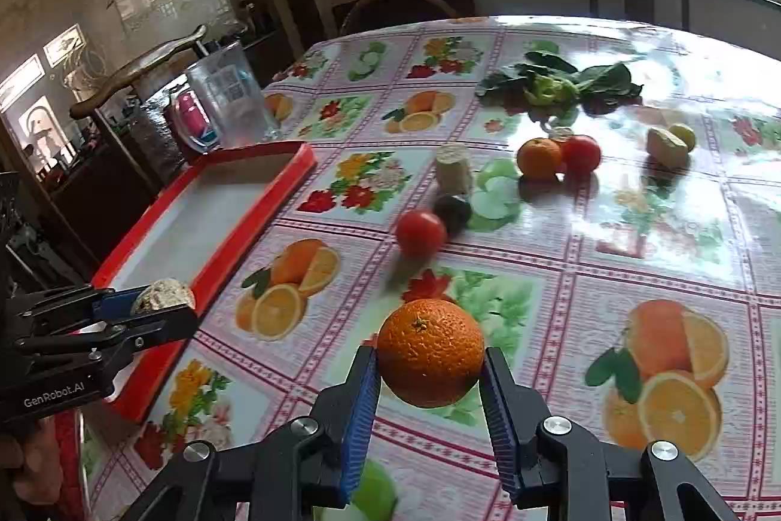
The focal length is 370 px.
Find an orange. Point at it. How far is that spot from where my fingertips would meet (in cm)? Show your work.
Where the fingertips would meet: pixel (429, 363), depth: about 12.9 cm
Orange: pixel (429, 342), depth: about 10.8 cm
Ahead = object depth - fingertip depth = 10.8 - 12.9 = -2.1 cm
Right of the fingertips: about 0.0 cm
Down from the fingertips: about -1.2 cm
Straight-line distance = sqrt(ahead^2 + right^2 + down^2) = sqrt((-2.1)^2 + 0.0^2 + (-1.2)^2) = 2.4 cm
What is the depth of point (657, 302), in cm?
17.7
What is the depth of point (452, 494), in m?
0.14
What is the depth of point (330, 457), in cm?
7.2
